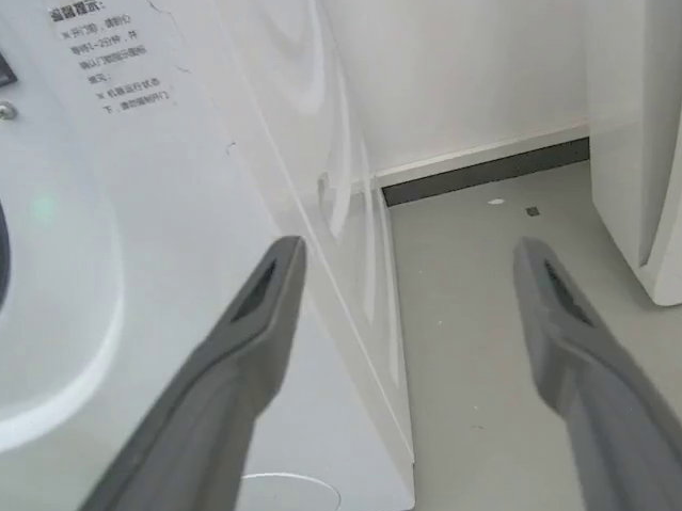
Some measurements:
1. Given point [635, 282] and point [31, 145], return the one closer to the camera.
point [31, 145]
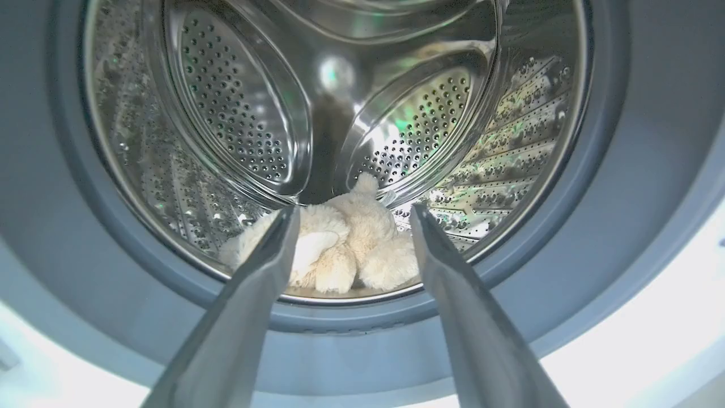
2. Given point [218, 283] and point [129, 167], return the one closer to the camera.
point [129, 167]
